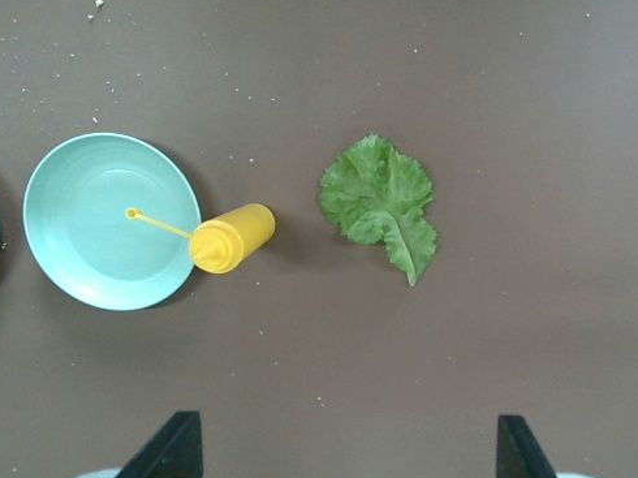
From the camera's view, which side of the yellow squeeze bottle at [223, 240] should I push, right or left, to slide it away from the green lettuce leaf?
right
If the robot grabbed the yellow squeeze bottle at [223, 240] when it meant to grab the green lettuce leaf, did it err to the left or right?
left
